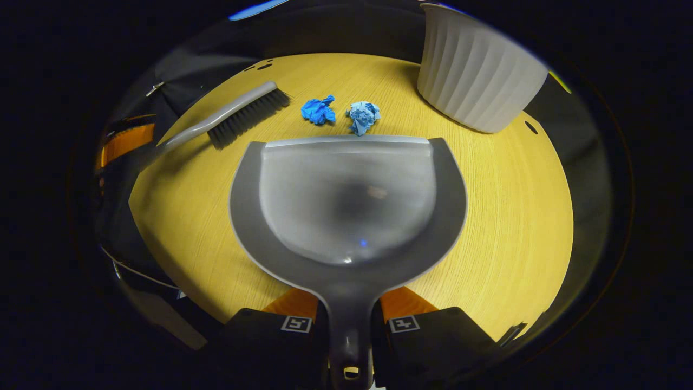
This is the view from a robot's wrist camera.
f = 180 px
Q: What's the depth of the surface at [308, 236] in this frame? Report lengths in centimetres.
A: That's 15.5 cm.
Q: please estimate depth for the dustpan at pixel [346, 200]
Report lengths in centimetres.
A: 16.7 cm, roughly.
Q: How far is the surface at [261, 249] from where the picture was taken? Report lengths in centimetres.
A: Roughly 12.3 cm from the viewpoint.
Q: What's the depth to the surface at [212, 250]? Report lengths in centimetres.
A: Depth: 15.5 cm.
